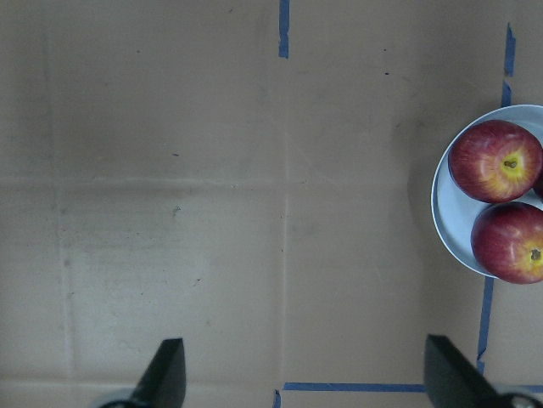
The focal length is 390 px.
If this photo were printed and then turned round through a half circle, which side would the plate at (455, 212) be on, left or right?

left

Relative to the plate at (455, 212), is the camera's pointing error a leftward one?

yes

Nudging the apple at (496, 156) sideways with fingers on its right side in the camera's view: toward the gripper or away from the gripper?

toward the gripper

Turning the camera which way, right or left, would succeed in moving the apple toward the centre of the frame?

right

